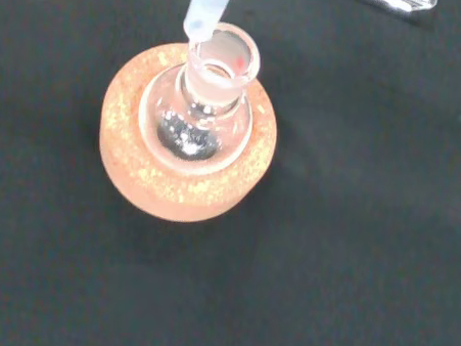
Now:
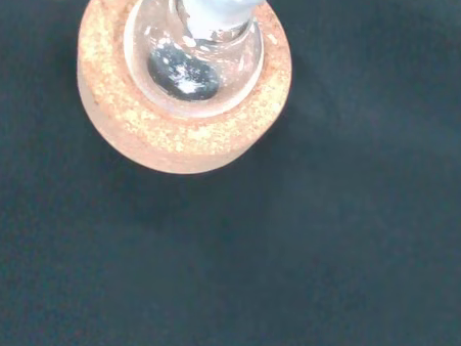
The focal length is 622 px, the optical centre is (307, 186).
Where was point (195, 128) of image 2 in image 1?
[195, 183]
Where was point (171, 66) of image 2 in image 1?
[176, 133]
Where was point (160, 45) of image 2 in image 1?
[168, 117]
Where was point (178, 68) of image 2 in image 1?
[182, 134]
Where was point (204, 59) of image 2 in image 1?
[203, 128]
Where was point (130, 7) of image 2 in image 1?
[144, 86]
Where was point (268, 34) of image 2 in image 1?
[257, 105]
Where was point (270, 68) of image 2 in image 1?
[258, 133]
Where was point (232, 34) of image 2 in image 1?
[225, 108]
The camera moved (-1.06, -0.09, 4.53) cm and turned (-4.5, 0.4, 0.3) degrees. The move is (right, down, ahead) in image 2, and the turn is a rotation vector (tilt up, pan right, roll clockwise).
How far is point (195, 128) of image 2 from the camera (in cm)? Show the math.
Match in image 1: (195, 183)
Lens distortion: small
With the camera's turn undone = (195, 183) rotated by (4.5, -0.4, -0.3) degrees = (190, 135)
Parallax in y = 135 − 128 = 7 px, too small to triangulate
Depth by eye ≈ 22.8 cm
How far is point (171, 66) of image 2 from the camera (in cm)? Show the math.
Match in image 1: (176, 133)
Lens distortion: small
With the camera's turn undone = (176, 133) rotated by (4.5, -0.4, -0.3) degrees = (170, 84)
Parallax in y = 84 − 66 = 18 px
Pixels from centre = 84 − 186 = -102 px
Depth = (focal length × move down − pixels from centre × move ahead) / parallax = (622 × (-0.09) − (-102) × 4.53) / 18 = (-55.98 − (-462.06)) / 18 = 406.08 / 18 = 22.6 cm
